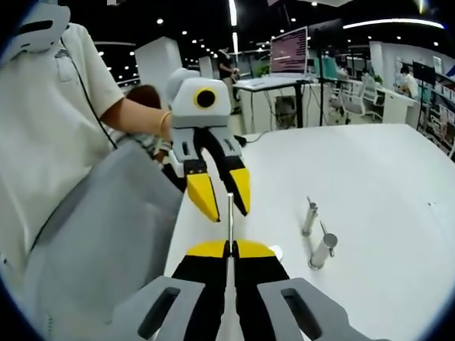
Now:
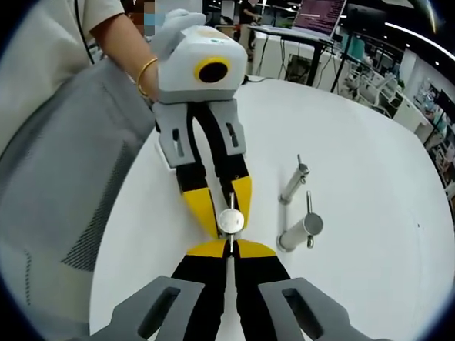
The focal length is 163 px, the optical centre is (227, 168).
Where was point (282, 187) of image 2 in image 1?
[302, 223]
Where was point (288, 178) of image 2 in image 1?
[304, 215]
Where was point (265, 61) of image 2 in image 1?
[256, 114]
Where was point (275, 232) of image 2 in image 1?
[305, 258]
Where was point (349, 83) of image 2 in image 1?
[333, 104]
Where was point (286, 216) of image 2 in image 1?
[311, 244]
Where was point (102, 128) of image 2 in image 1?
[137, 205]
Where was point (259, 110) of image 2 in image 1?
[266, 166]
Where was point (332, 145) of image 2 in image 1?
[333, 175]
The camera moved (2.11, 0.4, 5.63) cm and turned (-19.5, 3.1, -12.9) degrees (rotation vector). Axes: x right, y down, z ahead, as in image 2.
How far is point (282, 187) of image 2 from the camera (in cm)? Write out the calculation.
Same point in image 1: (302, 223)
Lens distortion: too large to triangulate
Depth by eye ≈ 21.1 cm
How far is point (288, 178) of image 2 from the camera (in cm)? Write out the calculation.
Same point in image 1: (304, 215)
Lens distortion: too large to triangulate
Depth by eye ≈ 22.0 cm
